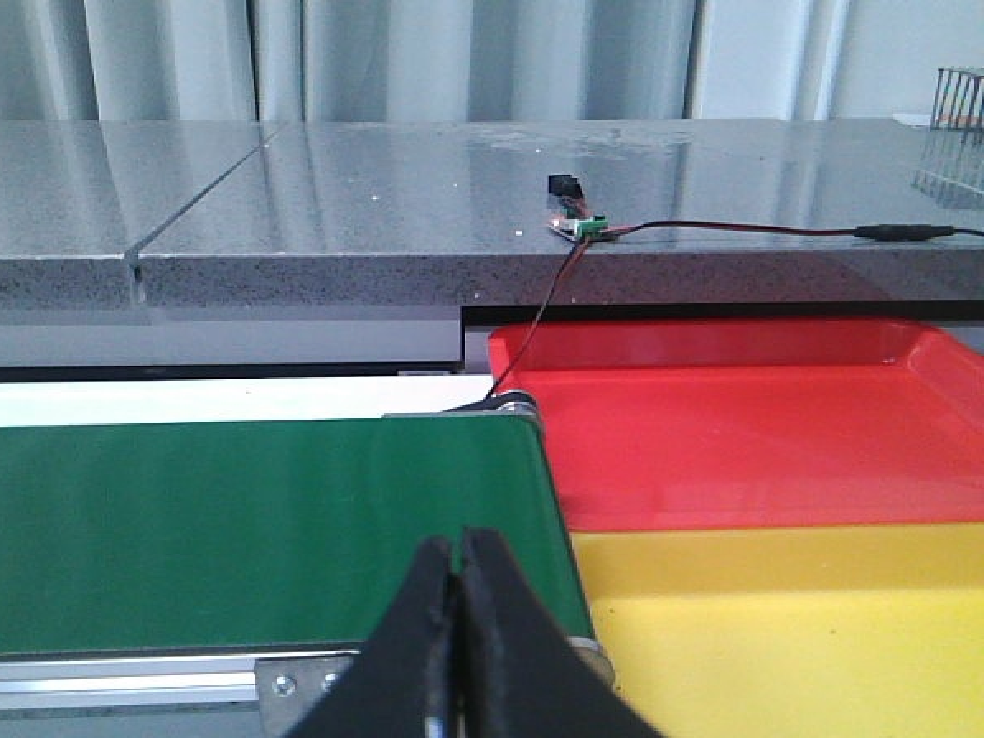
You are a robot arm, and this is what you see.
Prompt: Determine how far the end effector tips are from the red tray at (752, 437). Answer in meters. Leave out the unit.
Response: 0.424

Prompt: The yellow tray at (801, 643), left or right of the fingertips, and how much? Answer in meters.
Response: 0.145 right

Prompt: how far do I still have to push forward to be even with the yellow tray at (801, 643)
Answer in meters. Leave out the unit.
Response: 0.181

Prompt: in gripper-cam coordinates, is the yellow tray at (801, 643) an up move or a down move?
Response: down

